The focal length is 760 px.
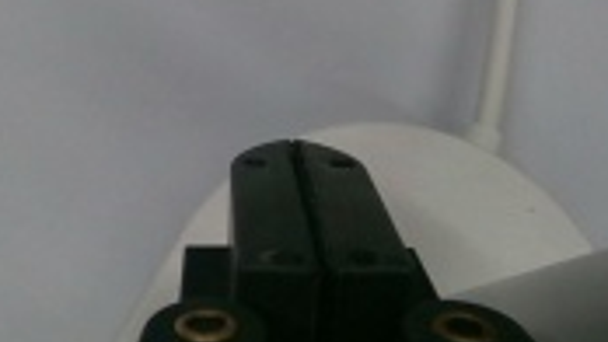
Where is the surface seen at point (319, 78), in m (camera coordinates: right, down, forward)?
(0.003, -0.024, 0.195)

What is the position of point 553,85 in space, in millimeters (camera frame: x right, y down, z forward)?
(66, -23, 212)

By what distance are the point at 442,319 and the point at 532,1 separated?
6.43 inches

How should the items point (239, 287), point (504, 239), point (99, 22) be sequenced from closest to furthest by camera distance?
point (239, 287) < point (504, 239) < point (99, 22)

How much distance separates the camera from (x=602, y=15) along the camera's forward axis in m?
0.223

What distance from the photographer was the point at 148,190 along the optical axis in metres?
0.174

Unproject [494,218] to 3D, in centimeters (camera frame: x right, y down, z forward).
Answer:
(3.9, 1.0, 16.5)

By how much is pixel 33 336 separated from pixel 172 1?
0.089 m

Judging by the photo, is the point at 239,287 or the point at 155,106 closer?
the point at 239,287

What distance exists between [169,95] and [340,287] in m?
0.114

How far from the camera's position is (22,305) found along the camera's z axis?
15.8 centimetres

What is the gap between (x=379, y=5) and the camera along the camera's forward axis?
0.676 feet

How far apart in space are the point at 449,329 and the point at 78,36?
135 millimetres

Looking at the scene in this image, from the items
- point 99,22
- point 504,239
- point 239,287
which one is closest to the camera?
point 239,287

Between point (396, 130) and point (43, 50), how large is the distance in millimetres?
85

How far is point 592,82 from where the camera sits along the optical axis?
0.216 meters

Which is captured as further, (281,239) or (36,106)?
(36,106)

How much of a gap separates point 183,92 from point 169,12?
0.88 inches

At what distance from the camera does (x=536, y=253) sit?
0.164 m

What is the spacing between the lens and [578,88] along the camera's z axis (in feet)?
0.703

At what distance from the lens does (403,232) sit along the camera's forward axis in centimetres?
15.2

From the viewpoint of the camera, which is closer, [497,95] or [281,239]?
[281,239]

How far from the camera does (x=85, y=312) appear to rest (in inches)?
6.37
